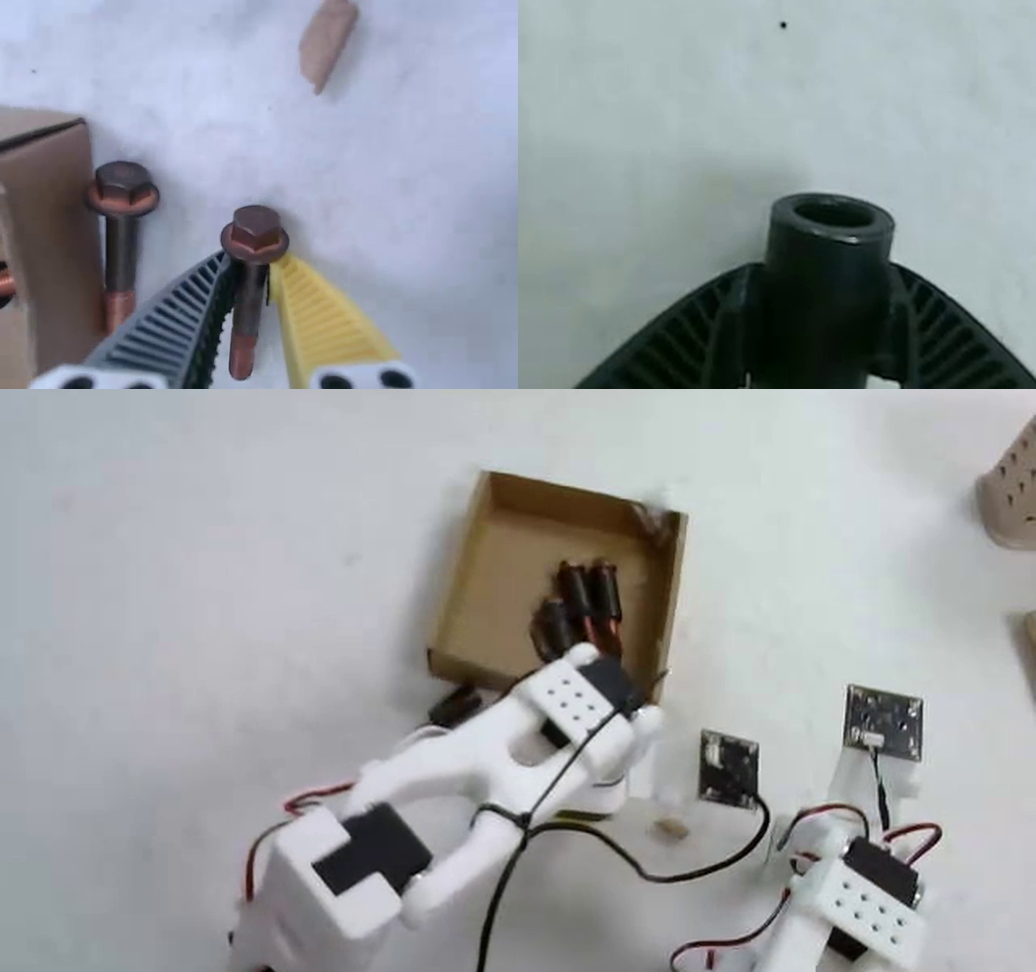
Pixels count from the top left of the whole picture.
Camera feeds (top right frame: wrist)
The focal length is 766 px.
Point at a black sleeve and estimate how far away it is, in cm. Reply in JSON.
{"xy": [816, 355], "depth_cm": 12.6}
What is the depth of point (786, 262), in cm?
12.4
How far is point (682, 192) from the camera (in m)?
0.160
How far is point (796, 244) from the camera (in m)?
0.122
